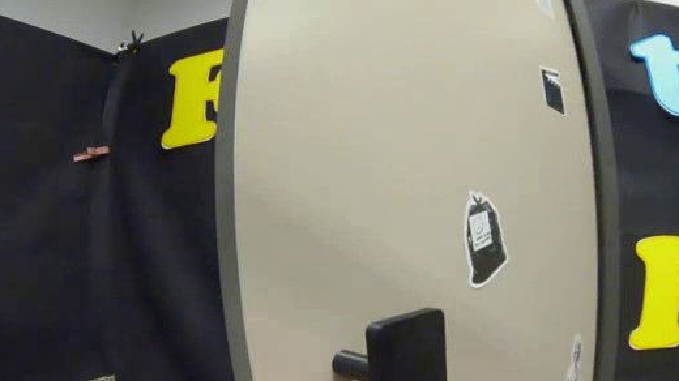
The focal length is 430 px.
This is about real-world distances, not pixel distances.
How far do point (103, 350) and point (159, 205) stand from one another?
1.515 ft

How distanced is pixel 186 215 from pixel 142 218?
0.13 m

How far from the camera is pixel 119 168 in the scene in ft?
3.36

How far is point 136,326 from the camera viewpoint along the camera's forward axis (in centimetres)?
96.7

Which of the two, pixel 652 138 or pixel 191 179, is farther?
pixel 191 179

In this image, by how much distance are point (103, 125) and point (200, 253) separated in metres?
0.52

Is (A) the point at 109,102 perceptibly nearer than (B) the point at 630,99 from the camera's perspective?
No

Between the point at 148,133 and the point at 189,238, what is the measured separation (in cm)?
33.4

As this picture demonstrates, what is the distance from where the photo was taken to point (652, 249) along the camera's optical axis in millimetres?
692

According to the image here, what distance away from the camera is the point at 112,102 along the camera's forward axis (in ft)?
3.47

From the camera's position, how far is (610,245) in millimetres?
310

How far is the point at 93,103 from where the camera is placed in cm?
102.4

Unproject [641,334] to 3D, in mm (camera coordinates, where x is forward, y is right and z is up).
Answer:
(670, 617, -319)

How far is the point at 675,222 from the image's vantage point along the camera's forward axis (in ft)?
2.25

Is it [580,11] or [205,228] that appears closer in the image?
[580,11]

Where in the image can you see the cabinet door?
(389, 179)

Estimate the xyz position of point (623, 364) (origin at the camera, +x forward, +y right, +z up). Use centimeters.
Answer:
(67.1, 58.3, -39.6)

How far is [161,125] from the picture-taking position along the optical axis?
1.01 m
